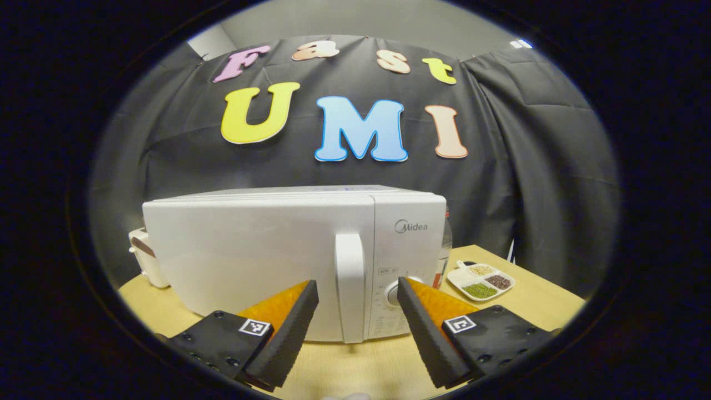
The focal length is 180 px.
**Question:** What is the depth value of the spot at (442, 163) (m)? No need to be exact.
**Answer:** 0.68

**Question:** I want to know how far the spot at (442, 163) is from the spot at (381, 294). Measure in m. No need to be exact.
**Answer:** 0.68

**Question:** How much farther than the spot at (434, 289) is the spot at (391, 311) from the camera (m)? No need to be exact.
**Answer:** 0.07

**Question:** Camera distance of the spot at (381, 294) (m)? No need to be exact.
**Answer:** 0.17

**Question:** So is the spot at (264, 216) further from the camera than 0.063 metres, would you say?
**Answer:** Yes

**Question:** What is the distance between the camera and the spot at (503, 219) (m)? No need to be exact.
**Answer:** 0.68

